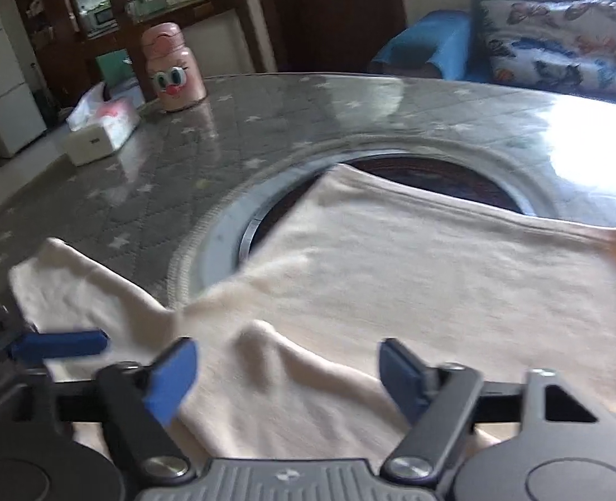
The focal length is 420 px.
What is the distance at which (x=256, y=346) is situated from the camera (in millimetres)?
227

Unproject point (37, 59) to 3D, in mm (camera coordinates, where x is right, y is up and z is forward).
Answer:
(-2970, 2117, 3506)

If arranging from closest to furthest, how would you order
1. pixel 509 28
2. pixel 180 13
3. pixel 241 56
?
pixel 509 28 < pixel 180 13 < pixel 241 56

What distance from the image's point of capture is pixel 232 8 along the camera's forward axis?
6.829ft

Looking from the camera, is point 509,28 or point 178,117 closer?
point 178,117

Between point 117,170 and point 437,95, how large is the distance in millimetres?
441

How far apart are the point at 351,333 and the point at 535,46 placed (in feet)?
5.159

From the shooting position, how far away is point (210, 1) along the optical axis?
1.923 meters

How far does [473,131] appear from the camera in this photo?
41.0 cm

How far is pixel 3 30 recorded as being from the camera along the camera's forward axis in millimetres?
2752

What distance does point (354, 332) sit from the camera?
0.246 metres

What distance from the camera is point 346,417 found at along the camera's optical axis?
19.7 cm

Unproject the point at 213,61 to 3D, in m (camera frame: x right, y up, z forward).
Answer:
(-0.585, 1.190, 2.369)

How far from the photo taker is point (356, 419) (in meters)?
0.195

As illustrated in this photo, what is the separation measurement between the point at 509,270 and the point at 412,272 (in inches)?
2.65

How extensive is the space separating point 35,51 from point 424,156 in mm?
4839

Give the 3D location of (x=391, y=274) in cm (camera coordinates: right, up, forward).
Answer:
(5.7, -1.6, 27.8)

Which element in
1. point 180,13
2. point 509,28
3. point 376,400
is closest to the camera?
point 376,400

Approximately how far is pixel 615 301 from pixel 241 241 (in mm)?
289

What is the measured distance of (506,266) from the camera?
0.260 metres

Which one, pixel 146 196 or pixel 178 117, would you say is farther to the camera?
pixel 178 117

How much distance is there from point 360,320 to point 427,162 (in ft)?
0.649

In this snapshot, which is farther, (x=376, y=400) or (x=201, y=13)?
(x=201, y=13)
